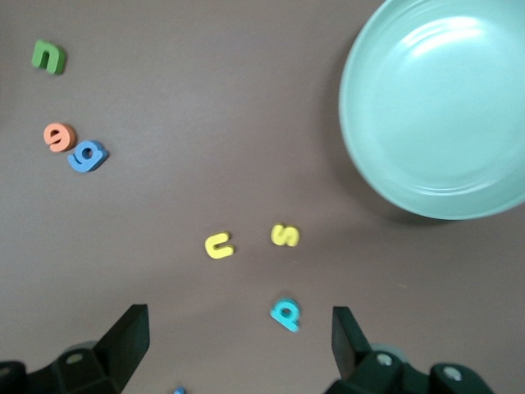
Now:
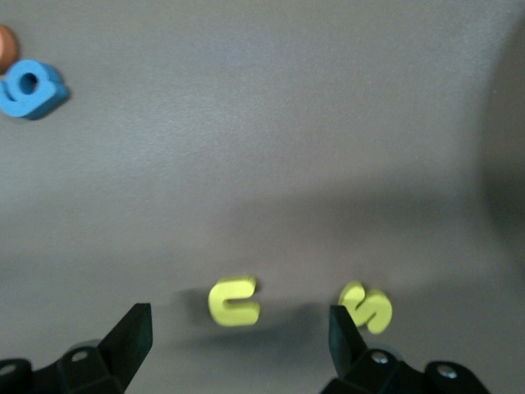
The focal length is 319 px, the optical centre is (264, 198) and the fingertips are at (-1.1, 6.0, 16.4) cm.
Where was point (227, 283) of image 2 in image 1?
[213, 236]
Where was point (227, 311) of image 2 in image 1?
[215, 250]
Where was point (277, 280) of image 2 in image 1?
[239, 230]
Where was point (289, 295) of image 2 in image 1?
[246, 236]
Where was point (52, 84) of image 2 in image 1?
[100, 151]
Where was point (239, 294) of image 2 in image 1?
[220, 241]
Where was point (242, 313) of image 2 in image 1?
[223, 250]
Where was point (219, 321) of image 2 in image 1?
[212, 256]
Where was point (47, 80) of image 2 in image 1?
[97, 149]
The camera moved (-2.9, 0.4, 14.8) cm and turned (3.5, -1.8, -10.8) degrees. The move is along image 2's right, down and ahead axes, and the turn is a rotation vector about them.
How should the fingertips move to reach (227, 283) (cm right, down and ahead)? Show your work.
Match in image 1: (213, 236)
Lens distortion: small
With the camera's turn undone = (213, 236) rotated by (-3.5, 1.8, 10.8) degrees = (215, 246)
Disparity in y = 246 - 283 = -37 px
Pixels from centre = 246 - 198 = 48 px
Depth = (focal length × move down - pixels from centre × move ahead) / disparity = (319 × 0.4 - 48 × 14.8) / (-37) = (127.6 - 710.4) / (-37) = -582.8 / (-37) = 15.8 cm
Right of the camera = (x - centre x) × depth / focal length = (227 - 264) × 15.8 / 319 = -1.8 cm
Down from the camera = (y - centre y) × depth / focal length = (283 - 198) × 15.8 / 319 = 4.2 cm
Offset = (right, down, depth) - fingertips = (-1.8, 4.2, 15.8) - (-1.1, 6.0, 16.4) = (-0.7, -1.8, -0.6) cm
If I closed now, would that point be between the fingertips? no
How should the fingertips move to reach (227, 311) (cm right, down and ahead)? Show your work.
Match in image 1: (215, 250)
Lens distortion: small
With the camera's turn undone = (215, 250) rotated by (-3.5, 1.8, 10.8) degrees = (214, 261)
Disparity in y = 261 - 311 = -50 px
Pixels from centre = 261 - 198 = 63 px
Depth = (focal length × move down - pixels from centre × move ahead) / disparity = (319 × 0.4 - 63 × 14.8) / (-50) = (127.6 - 932.4) / (-50) = -804.8 / (-50) = 16.1 cm
Right of the camera = (x - centre x) × depth / focal length = (227 - 264) × 16.1 / 319 = -1.9 cm
Down from the camera = (y - centre y) × depth / focal length = (311 - 198) × 16.1 / 319 = 5.7 cm
Offset = (right, down, depth) - fingertips = (-1.9, 5.7, 16.1) - (-1.1, 6.0, 16.4) = (-0.8, -0.3, -0.3) cm
If I closed now, would that point be between the fingertips? yes
